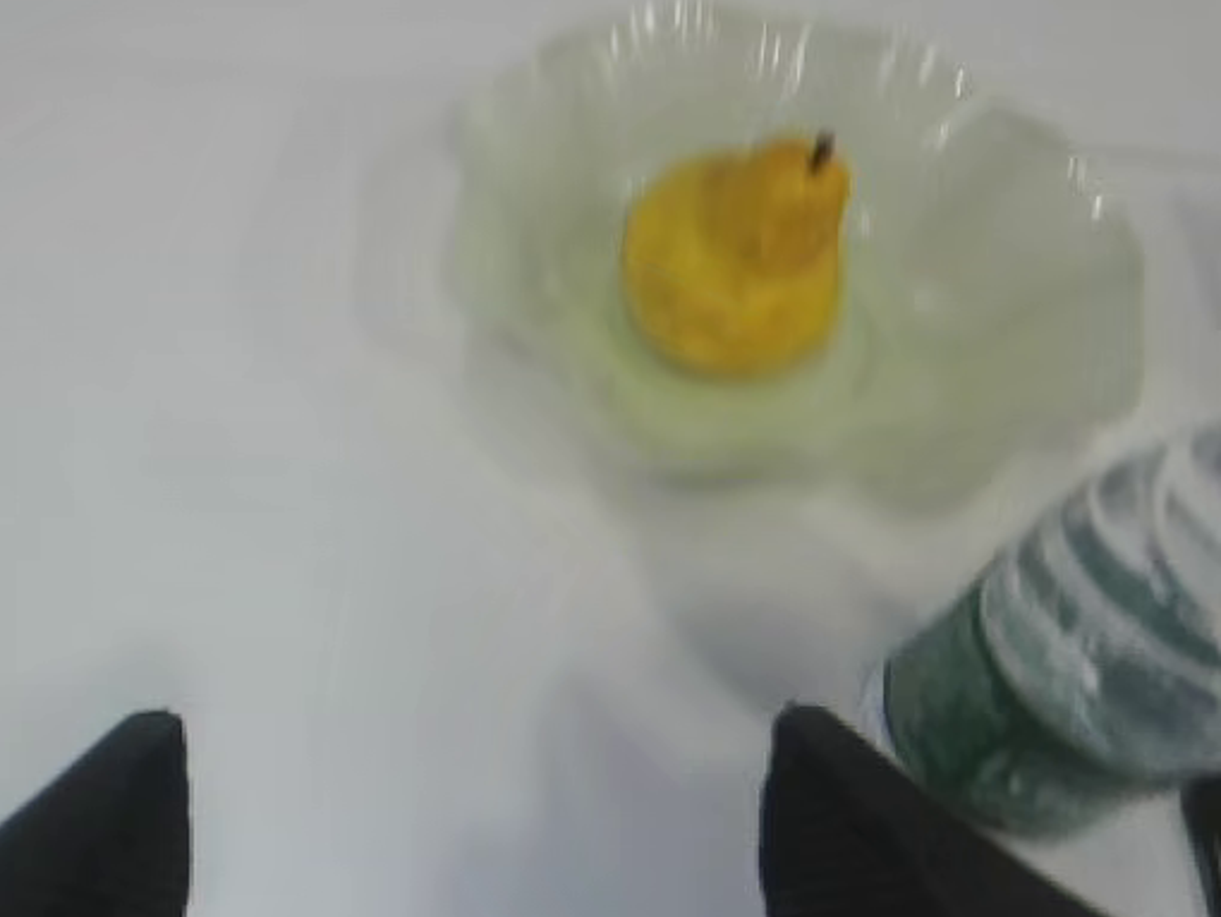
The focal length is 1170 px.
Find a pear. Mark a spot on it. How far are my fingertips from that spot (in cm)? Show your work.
Where the fingertips would meet: at (477, 793), depth ≈ 12.0 cm
Pear: at (736, 257), depth ≈ 34.4 cm
Ahead = object depth - fingertip depth = 34.4 - 12.0 = 22.4 cm
Right of the fingertips ≈ 8.0 cm
Down from the fingertips ≈ -9.8 cm
Straight-line distance = sqrt(ahead^2 + right^2 + down^2) = sqrt(22.4^2 + 8.0^2 + (-9.8)^2) = 25.7 cm
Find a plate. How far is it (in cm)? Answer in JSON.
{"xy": [1030, 262], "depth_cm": 38.7}
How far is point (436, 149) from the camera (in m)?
0.44
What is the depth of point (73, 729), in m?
0.30
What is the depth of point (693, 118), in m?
0.42
